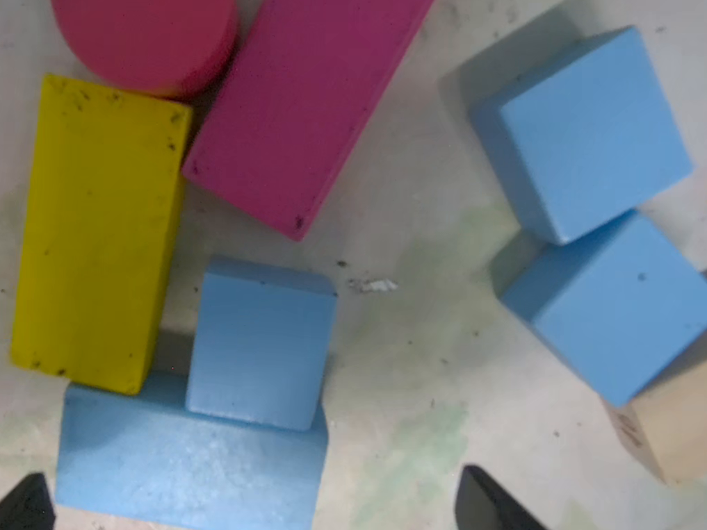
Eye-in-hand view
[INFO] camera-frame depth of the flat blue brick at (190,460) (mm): 103
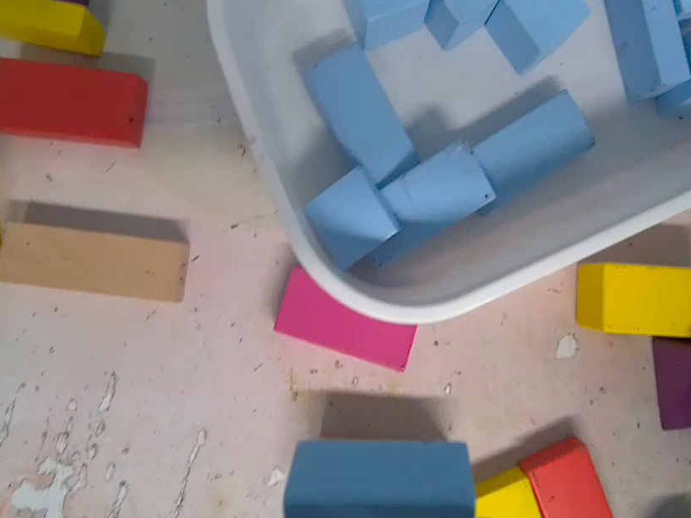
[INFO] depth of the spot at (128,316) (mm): 261
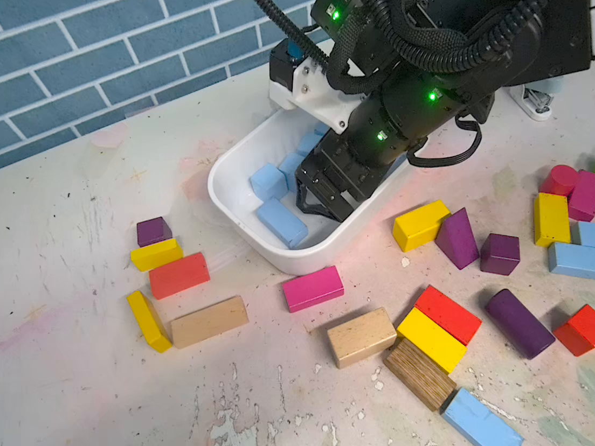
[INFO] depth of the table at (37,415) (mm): 342
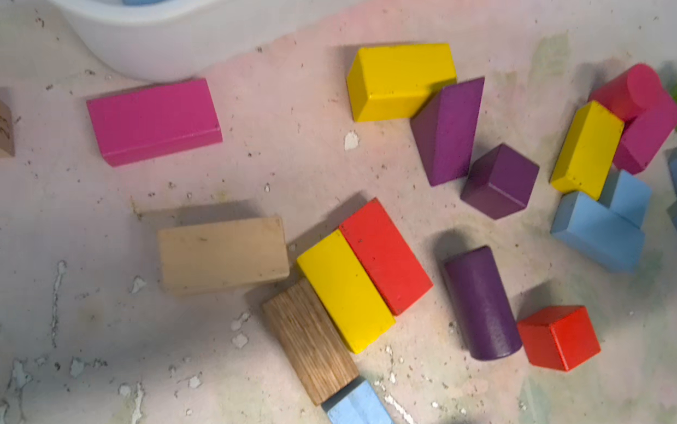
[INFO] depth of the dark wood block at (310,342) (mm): 186
